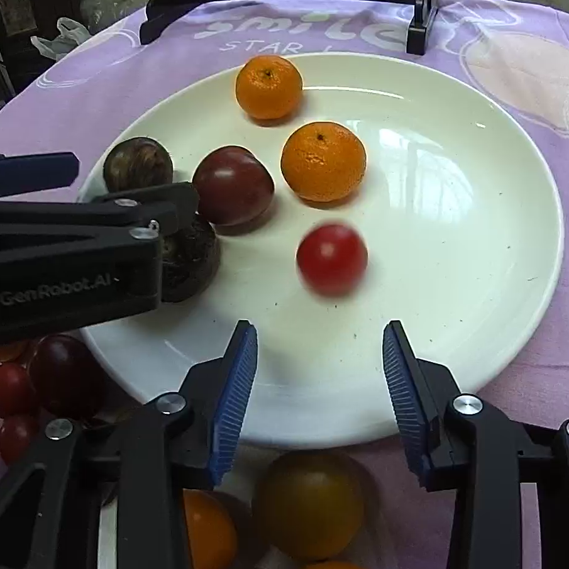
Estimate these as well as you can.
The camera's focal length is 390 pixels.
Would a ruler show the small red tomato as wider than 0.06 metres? No
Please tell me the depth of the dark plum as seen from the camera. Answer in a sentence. As far as I can tell, the dark plum is 0.177 metres from the camera.
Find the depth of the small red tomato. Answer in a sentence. The depth at the small red tomato is 0.157 metres.
